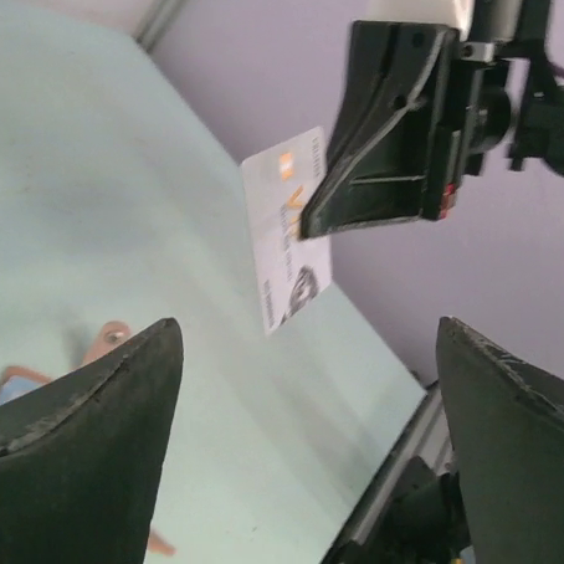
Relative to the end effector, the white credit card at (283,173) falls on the left.
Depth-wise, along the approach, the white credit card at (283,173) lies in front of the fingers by 9.7 cm.
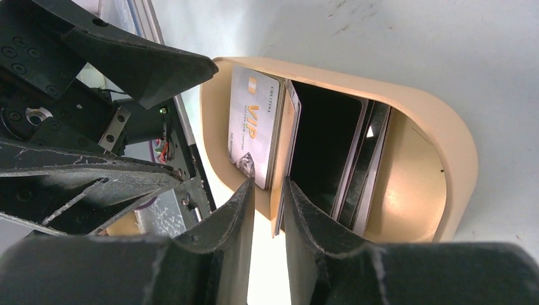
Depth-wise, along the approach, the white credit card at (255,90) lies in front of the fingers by 7.1 cm.
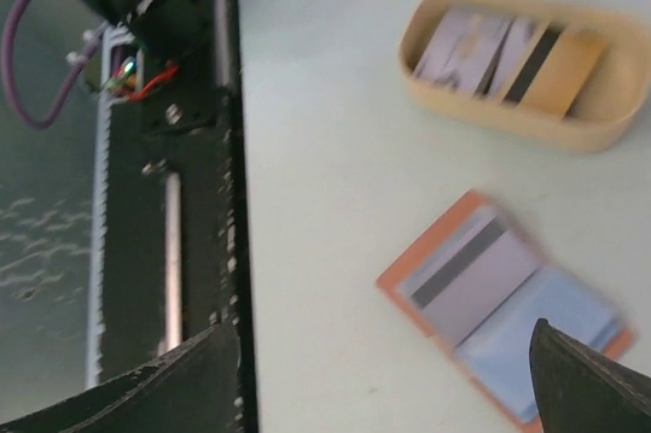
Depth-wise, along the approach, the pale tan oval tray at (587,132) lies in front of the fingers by 23.2 cm.
